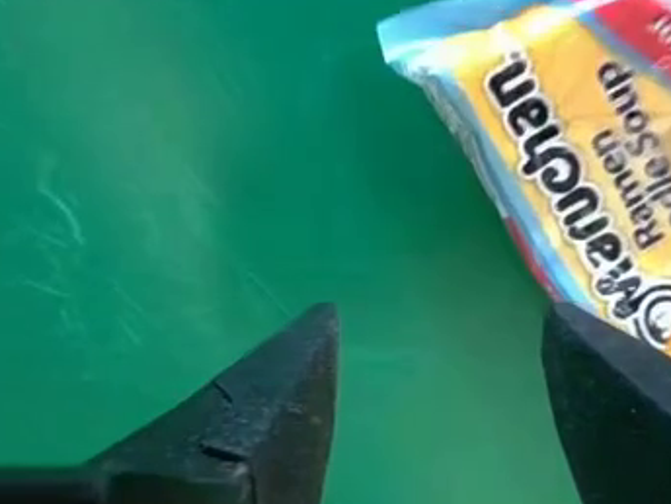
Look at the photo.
Of pixel <244, 305> and pixel <615, 350>, which is a longer way from the camera?
(A) pixel <615, 350> (B) pixel <244, 305>
(B) pixel <244, 305>

How far off is pixel <71, 303> from whoever took this picture?
(A) 21 centimetres (B) 32 centimetres
(A) 21 centimetres

distance camera pixel <43, 256>
(A) 21 centimetres (B) 33 centimetres
(A) 21 centimetres

Please tell me the depth of pixel <217, 299> as seen from the camera.
(A) 36 centimetres (B) 21 centimetres
(B) 21 centimetres

